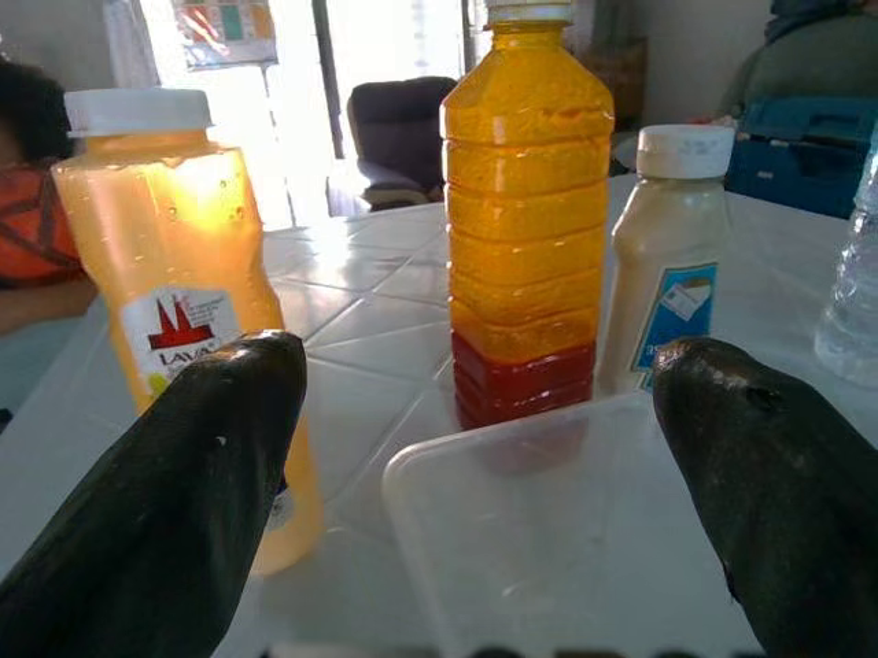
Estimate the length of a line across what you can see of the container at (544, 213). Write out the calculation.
Physical span ≈ 6.3 cm
Edges: (449, 213), (605, 213)
Apparent span = 605 - 449 = 156 px
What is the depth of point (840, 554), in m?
0.057
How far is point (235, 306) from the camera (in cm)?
17.3
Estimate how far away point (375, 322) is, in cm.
42.6
